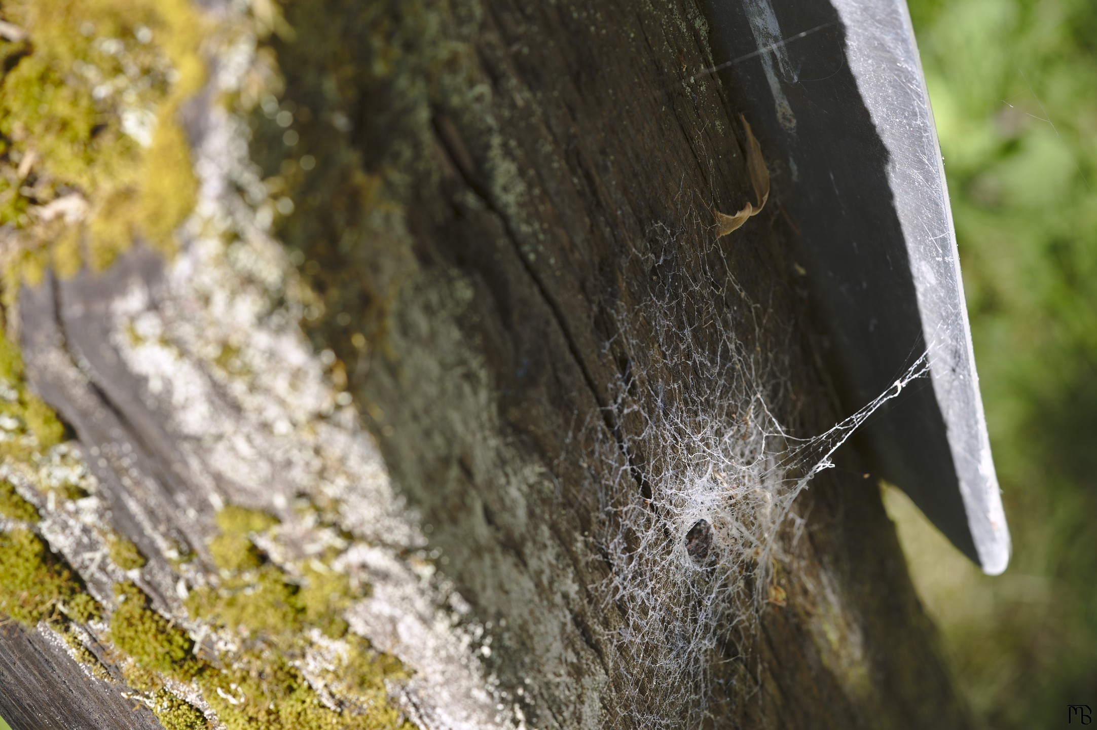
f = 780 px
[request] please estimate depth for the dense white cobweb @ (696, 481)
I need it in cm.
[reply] 14 cm.
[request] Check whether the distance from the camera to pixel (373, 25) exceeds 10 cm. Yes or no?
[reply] No.
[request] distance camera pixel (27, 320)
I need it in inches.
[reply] 3 in.
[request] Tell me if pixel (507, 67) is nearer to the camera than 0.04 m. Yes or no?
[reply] No.
